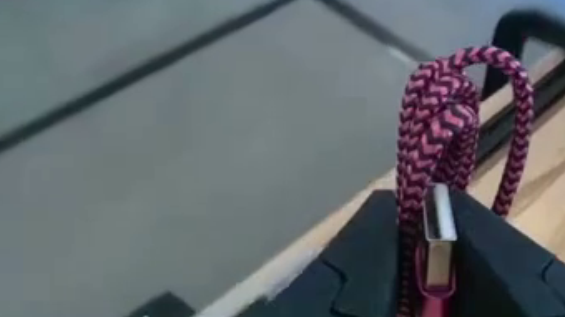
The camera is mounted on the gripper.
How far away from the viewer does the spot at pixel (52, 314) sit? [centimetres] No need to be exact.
132 centimetres.

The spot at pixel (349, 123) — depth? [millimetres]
1550 millimetres.

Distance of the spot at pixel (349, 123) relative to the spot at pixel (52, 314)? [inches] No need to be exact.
34 inches.

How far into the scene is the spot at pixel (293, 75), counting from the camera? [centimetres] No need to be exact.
172 centimetres.

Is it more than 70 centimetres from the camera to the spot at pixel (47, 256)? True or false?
True.

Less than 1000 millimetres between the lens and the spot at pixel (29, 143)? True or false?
False.

